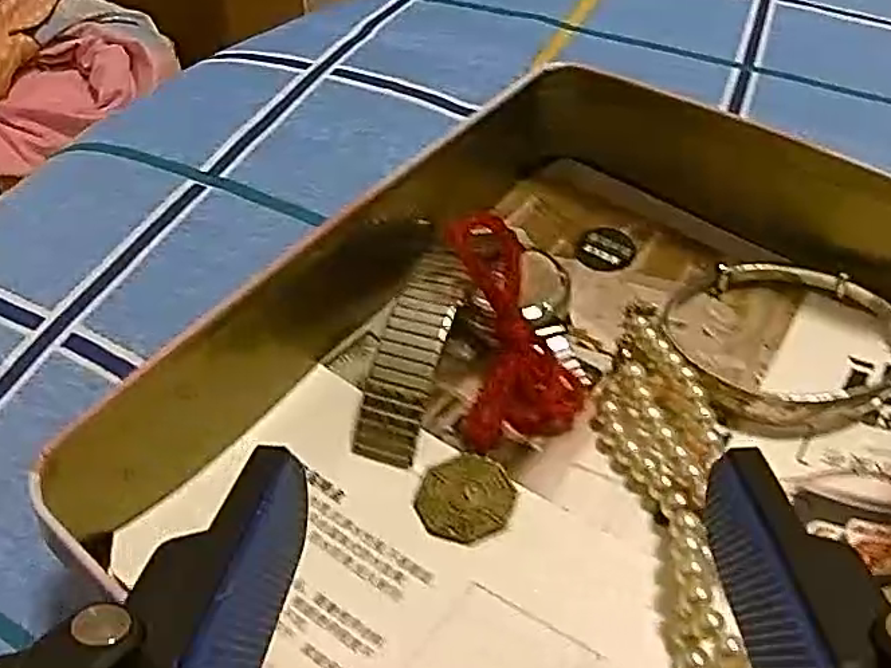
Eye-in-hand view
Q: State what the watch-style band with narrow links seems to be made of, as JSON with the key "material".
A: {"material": "metal"}
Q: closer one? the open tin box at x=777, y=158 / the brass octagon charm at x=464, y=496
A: the brass octagon charm
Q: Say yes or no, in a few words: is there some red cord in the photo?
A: Yes, there is.
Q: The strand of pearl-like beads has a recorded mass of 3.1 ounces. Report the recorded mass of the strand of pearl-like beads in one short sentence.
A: The strand's recorded mass is 3.1 ounces.
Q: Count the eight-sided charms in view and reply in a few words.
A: One charm
